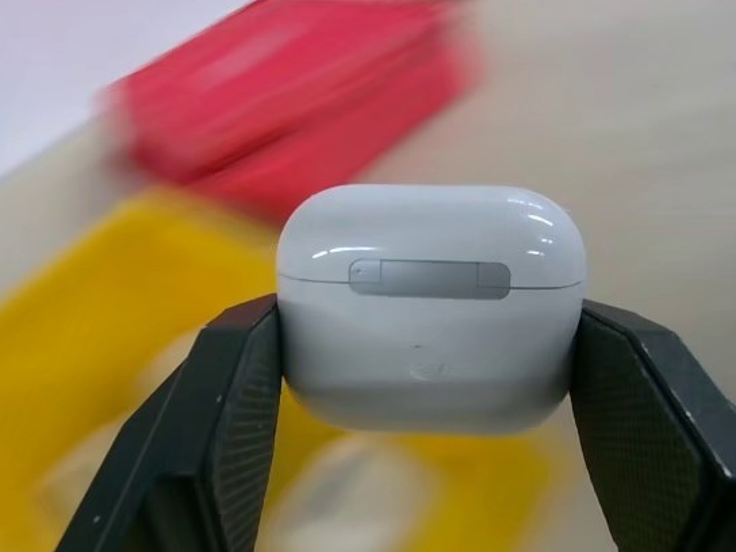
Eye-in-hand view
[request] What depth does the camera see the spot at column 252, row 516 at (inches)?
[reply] 2.8 inches
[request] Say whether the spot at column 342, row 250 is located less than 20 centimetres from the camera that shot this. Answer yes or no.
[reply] Yes
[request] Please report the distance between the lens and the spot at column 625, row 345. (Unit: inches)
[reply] 2.8 inches
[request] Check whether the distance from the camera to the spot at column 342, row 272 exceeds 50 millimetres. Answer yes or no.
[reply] Yes
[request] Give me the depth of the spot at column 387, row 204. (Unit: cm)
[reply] 9.0 centimetres
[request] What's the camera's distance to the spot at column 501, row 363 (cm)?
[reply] 8.5 centimetres
